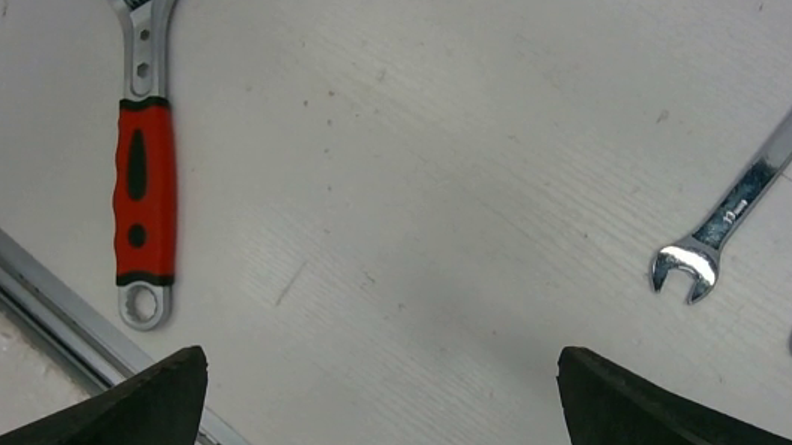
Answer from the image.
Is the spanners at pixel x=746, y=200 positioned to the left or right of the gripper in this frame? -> right
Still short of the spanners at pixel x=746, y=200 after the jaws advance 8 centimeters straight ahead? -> yes
